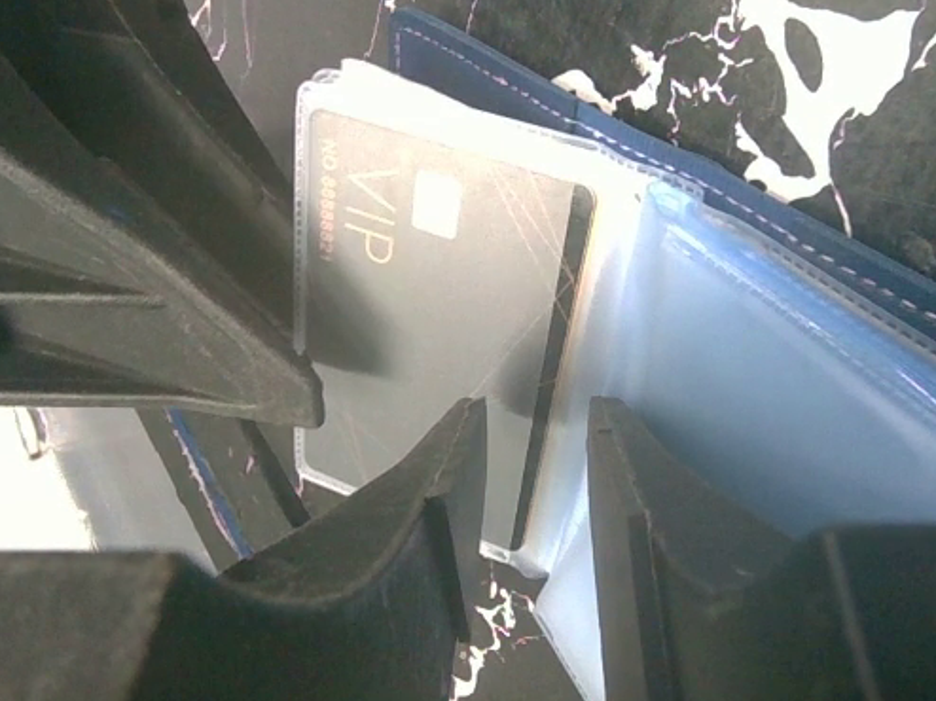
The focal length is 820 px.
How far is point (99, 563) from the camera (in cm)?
3.3
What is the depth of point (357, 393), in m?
0.165
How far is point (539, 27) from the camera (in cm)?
14.6
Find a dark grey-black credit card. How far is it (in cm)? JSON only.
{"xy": [442, 232], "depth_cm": 14.3}
